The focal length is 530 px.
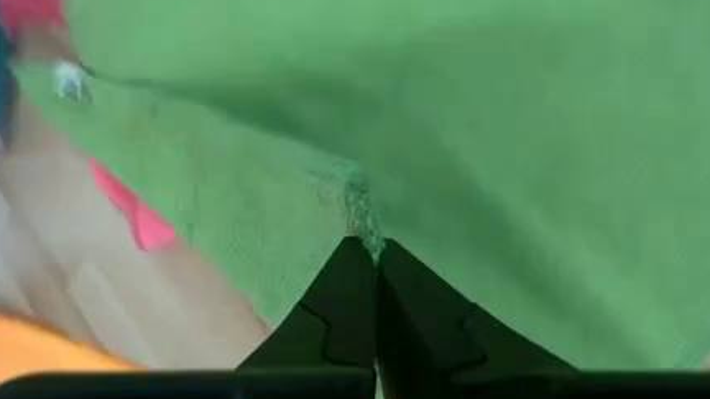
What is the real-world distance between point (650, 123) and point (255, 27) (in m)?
0.153

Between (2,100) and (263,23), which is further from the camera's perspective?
(2,100)

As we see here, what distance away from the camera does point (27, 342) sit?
1.265 ft

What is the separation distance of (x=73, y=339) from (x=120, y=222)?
0.113 meters

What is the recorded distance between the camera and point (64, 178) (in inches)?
13.35

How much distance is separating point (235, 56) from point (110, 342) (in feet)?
0.744

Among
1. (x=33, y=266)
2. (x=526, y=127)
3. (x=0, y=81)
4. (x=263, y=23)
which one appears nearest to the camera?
(x=526, y=127)

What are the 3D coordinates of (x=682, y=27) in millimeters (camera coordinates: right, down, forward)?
(102, -54, 167)

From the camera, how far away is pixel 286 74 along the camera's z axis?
22.1 cm

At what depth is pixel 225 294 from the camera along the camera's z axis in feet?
0.947

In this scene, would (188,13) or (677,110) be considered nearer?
(677,110)

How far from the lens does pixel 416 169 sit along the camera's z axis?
214 millimetres

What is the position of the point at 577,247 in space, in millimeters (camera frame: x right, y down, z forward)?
(78, 17, 194)

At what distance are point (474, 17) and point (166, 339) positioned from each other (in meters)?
0.253

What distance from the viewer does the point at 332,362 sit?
61 millimetres

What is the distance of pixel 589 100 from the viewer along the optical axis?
183 mm

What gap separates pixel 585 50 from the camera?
0.180 metres

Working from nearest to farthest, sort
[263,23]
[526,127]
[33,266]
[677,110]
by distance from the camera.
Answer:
1. [677,110]
2. [526,127]
3. [263,23]
4. [33,266]

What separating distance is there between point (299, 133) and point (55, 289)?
0.831 ft

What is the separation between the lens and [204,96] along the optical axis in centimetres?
23.5

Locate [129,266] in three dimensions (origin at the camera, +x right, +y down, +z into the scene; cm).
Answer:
(-14.0, 4.1, 32.5)

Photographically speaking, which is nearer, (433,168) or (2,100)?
(433,168)

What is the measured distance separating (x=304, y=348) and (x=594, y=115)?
0.509 feet
